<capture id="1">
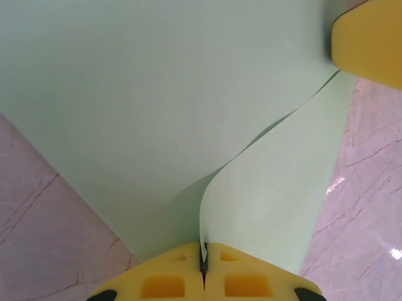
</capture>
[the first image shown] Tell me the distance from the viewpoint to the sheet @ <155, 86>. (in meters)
0.074 m.

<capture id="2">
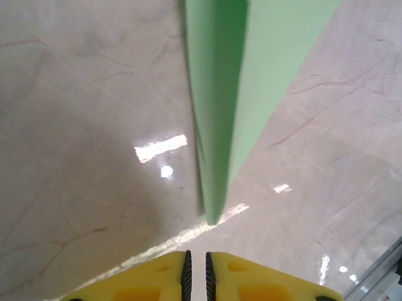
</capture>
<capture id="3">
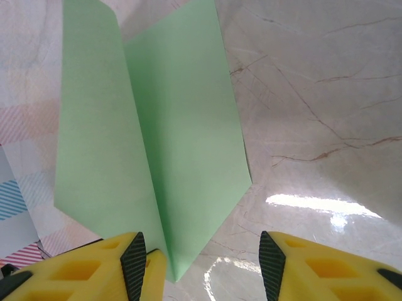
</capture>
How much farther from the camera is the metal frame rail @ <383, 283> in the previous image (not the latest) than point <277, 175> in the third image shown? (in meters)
0.180 m.

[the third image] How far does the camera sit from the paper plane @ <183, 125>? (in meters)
0.154 m.

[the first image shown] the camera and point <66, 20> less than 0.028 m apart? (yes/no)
No.

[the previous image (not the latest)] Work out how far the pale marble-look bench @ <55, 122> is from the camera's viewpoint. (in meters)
0.067 m.

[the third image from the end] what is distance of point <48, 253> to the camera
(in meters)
0.075 m.

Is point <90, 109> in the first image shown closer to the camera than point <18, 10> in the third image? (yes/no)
Yes.

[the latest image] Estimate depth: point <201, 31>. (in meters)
0.124 m.

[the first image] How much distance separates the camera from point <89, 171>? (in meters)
0.074 m.

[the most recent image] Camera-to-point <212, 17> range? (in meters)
0.118 m.

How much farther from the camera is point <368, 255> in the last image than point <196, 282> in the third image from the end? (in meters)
0.040 m.

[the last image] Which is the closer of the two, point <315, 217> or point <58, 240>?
Point <315, 217>.

